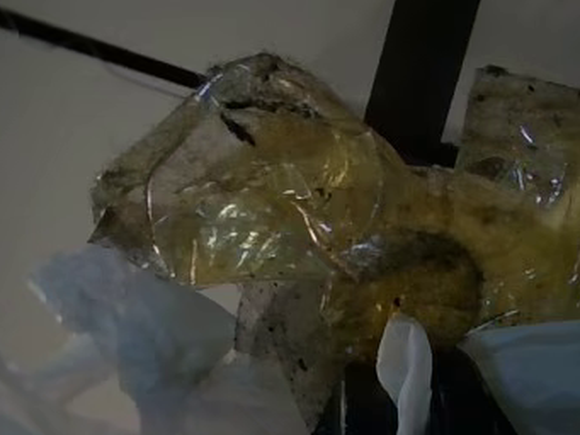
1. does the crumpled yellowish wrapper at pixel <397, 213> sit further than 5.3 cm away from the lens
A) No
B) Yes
B
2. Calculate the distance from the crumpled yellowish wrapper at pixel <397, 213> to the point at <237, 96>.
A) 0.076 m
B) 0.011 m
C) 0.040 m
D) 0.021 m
C
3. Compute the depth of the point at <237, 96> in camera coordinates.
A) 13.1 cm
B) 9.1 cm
A
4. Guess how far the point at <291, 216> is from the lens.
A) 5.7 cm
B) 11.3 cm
B
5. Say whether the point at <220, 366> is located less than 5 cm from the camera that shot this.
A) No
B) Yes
A
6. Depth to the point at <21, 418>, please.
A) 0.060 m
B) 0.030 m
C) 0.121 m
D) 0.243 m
C
